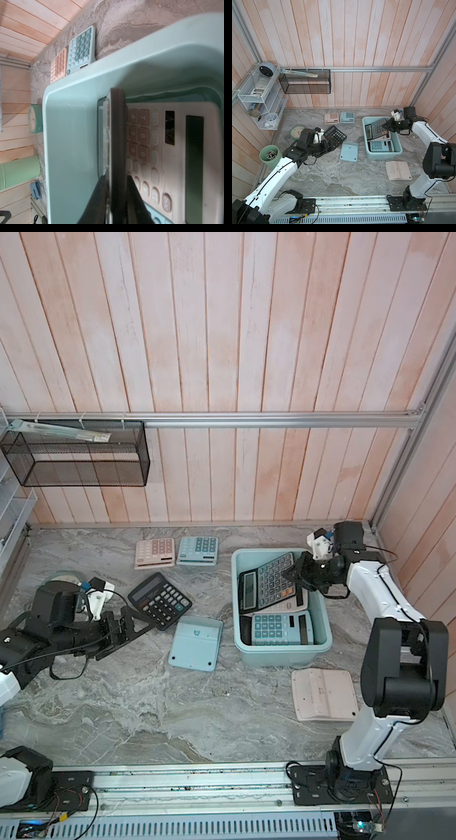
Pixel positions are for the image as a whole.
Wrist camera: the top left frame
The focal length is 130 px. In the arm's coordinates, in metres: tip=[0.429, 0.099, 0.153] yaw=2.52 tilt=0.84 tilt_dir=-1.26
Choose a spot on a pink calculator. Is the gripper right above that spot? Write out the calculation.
Pink calculator: at (167, 145)
Where the gripper would land: (156, 157)
Error right in the image ≈ 0.014 m
Error up in the image ≈ 0.015 m
Image right, in the arm's axes = (cos(yaw), sin(yaw)) = (cos(2.52), sin(2.52)) = (-0.813, 0.582)
Image up, in the arm's axes = (-sin(yaw), cos(yaw)) = (-0.582, -0.813)
Move = error right × image right + error up × image up = 0.014 × (-0.813, 0.582) + 0.015 × (-0.582, -0.813) = (-0.020, -0.004) m
New position = tip + move = (0.429, 0.099) + (-0.020, -0.004) = (0.409, 0.095) m
Distance to move = √((-0.020)² + (-0.004)²) = 0.02040 m
Lined up (within 0.02 m)? 0.02040 ≥ 0.02, so no
